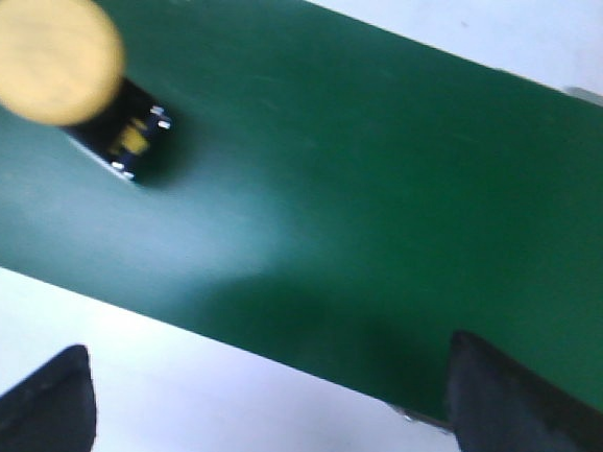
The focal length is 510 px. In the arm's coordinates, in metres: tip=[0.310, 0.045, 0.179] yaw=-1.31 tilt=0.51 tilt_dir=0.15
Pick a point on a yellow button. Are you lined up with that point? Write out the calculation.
Yellow button: pixel (47, 56)
Spot straight below the gripper: (263, 350)
Offset right in the picture ≈ -0.056 m
Offset up in the picture ≈ 0.079 m
Picture right, in the arm's axes = (cos(yaw), sin(yaw)) = (cos(-1.31), sin(-1.31)) = (0.258, -0.966)
Picture up, in the arm's axes = (-sin(yaw), cos(yaw)) = (0.966, 0.258)
Move = offset right * picture right + offset up * picture up = -0.056 * (0.258, -0.966) + 0.079 * (0.966, 0.258) = (0.062, 0.074) m
Goal = tip + move = (0.310, 0.045) + (0.062, 0.074) = (0.372, 0.119) m
Length of the move = sqrt(0.062^2 + 0.074^2) = 0.097 m
Lined up (within 0.02 m)? 0.097 >= 0.02, so no
